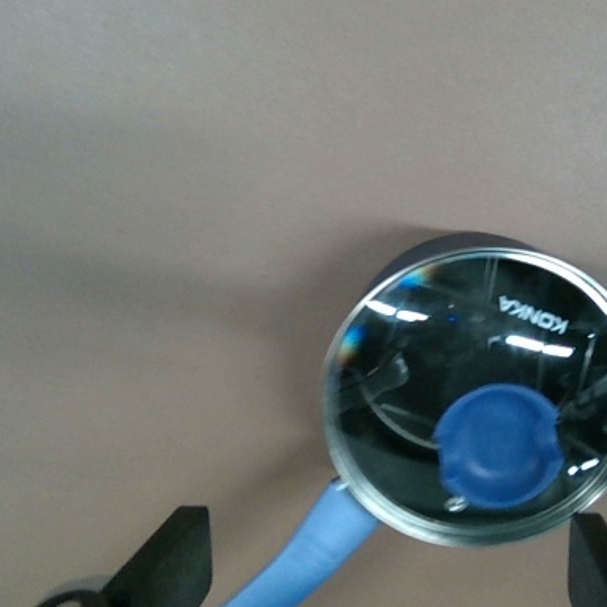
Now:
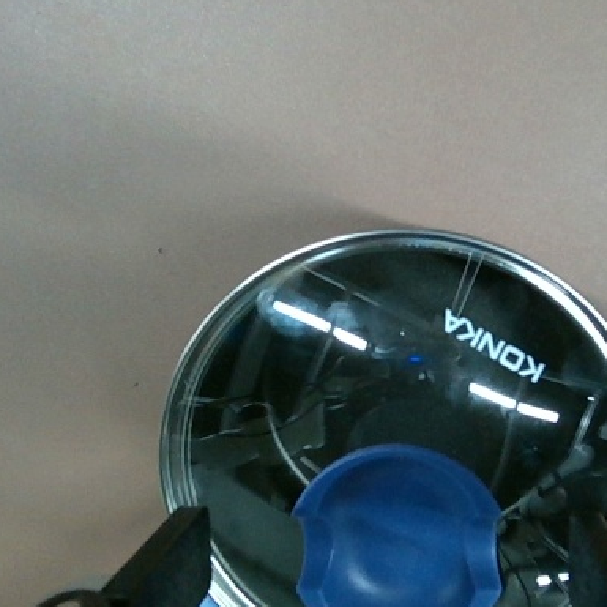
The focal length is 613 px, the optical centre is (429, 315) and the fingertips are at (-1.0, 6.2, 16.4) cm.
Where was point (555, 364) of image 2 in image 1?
[572, 318]
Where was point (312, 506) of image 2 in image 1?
[447, 429]
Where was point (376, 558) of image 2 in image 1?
[485, 454]
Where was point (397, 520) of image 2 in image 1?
[495, 430]
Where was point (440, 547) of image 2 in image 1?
[523, 442]
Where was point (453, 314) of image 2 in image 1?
[505, 299]
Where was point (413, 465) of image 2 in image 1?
[503, 395]
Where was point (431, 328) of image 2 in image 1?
[492, 310]
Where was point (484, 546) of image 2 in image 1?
[549, 437]
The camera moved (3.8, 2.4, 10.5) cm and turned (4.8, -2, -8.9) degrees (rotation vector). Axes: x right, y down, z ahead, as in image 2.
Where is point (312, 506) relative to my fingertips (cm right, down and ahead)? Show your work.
In image 1: (447, 429)
Lens distortion: small
With the camera's turn undone = (447, 429) rotated by (-4.8, 2, 8.9) degrees = (447, 486)
Shift in x = 447 - 312 = 135 px
Pixels from centre = 447 - 429 = 18 px
Depth = (focal length * move right - pixels from centre * move ahead) / shift = (613 * 3.8 - 18 * 10.5) / 135 = (2329.4 - 189) / 135 = 2140.4 / 135 = 15.9 cm
Right of the camera = (x - centre x) * depth / focal length = (312 - 429) * 15.9 / 613 = -3.0 cm
Down from the camera = (y - centre y) * depth / focal length = (506 - 315) * 15.9 / 613 = 5.0 cm
From the fingertips = (right, down, depth) - fingertips = (-3.0, 5.0, 15.9) - (-1.0, 6.2, 16.4) = (-2.0, -1.2, -0.5) cm
Is that point where the fingertips would close? maybe
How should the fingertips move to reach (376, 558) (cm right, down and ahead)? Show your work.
In image 1: (485, 454)
Lens distortion: small
With the camera's turn undone = (485, 454) rotated by (-4.8, 2, 8.9) degrees = (481, 518)
Shift in x = 481 - 376 = 105 px
Pixels from centre = 481 - 429 = 52 px
Depth = (focal length * move right - pixels from centre * move ahead) / shift = (613 * 3.8 - 52 * 10.5) / 105 = (2329.4 - 546) / 105 = 1783.4 / 105 = 17.0 cm
Right of the camera = (x - centre x) * depth / focal length = (376 - 429) * 17.0 / 613 = -1.5 cm
Down from the camera = (y - centre y) * depth / focal length = (558 - 315) * 17.0 / 613 = 6.7 cm
From the fingertips = (right, down, depth) - fingertips = (-1.5, 6.7, 17.0) - (-1.0, 6.2, 16.4) = (-0.5, 0.5, 0.6) cm
Is that point where the fingertips would close? maybe
